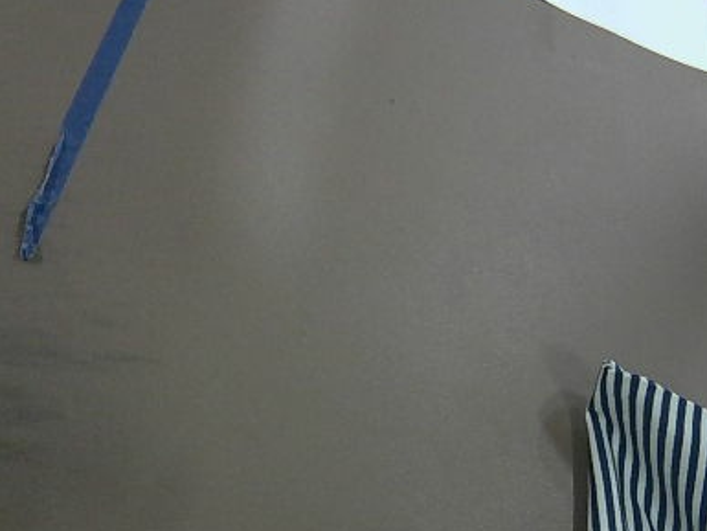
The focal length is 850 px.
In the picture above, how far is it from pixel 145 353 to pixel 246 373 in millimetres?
36

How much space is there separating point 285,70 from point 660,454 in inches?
9.12

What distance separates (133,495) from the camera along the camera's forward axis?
273 mm

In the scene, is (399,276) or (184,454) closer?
(184,454)

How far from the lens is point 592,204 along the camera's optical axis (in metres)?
0.415

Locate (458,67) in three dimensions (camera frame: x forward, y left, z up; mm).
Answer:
(434, -52, 98)

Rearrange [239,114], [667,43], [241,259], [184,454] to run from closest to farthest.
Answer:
[184,454] < [241,259] < [239,114] < [667,43]

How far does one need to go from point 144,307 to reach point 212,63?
12.5cm

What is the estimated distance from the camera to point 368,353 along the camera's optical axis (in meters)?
0.329

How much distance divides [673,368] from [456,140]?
144 millimetres

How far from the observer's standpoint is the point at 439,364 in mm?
337

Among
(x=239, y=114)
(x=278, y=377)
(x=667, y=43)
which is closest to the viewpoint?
(x=278, y=377)

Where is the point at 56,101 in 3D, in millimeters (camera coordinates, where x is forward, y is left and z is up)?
(343, 115, 63)

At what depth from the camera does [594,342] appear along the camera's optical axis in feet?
1.216

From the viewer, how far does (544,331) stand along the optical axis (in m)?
0.364

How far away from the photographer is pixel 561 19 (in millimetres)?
483

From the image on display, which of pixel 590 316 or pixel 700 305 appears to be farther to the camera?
pixel 700 305

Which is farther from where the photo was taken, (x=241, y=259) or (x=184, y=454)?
(x=241, y=259)

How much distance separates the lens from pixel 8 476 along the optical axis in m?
0.264

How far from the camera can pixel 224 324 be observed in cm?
31.6

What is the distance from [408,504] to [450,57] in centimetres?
23.3

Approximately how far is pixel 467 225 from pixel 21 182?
183 mm

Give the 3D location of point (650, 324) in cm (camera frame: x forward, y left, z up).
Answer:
(38.8, -13.7, -2.7)
